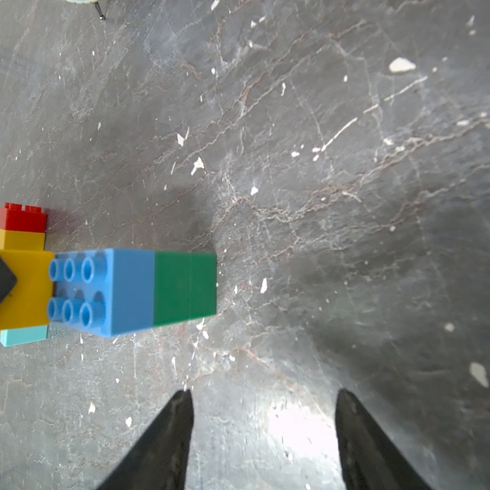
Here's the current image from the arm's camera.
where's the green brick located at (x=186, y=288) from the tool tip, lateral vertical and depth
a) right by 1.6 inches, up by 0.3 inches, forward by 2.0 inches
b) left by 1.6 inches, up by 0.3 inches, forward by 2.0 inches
b
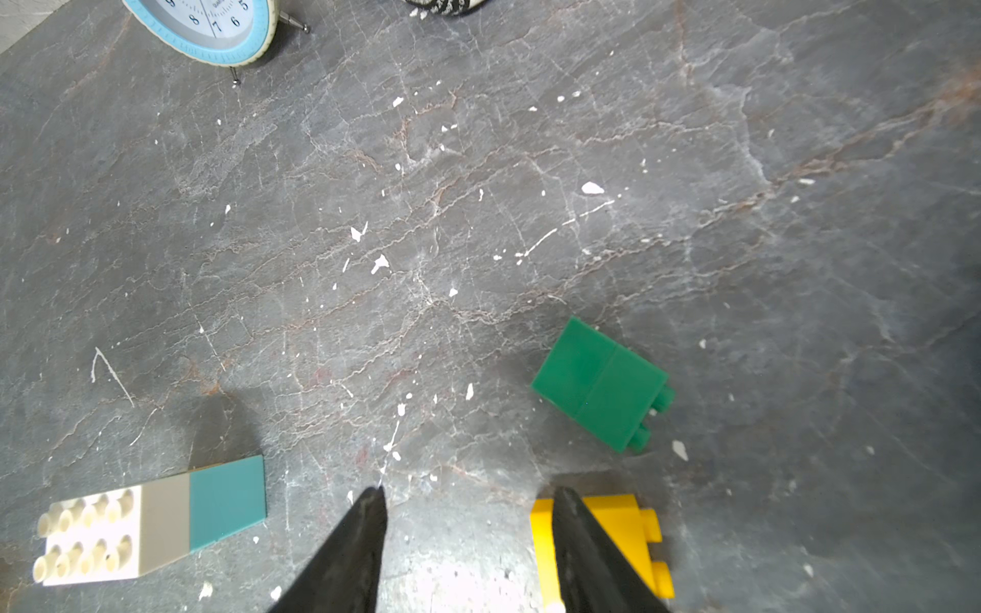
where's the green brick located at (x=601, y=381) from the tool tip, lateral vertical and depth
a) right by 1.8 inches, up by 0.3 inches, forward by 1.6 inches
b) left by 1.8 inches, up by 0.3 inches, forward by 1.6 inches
a
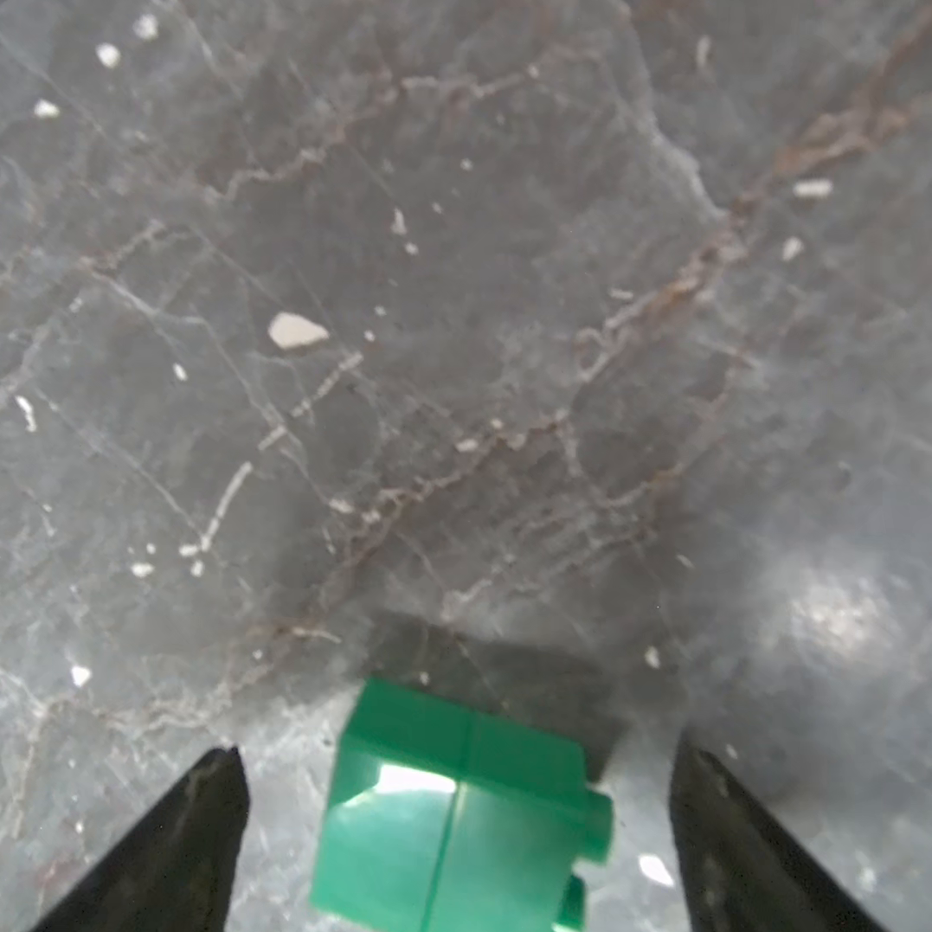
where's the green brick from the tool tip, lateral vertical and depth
Left by 0.1 inches, down by 0.0 inches, back by 0.3 inches
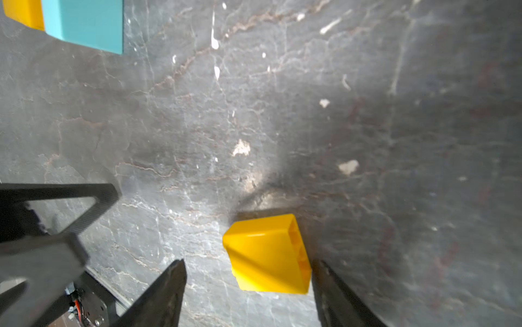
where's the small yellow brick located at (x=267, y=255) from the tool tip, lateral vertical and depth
Right by 0.3 inches, up by 0.4 inches, back by 0.0 inches
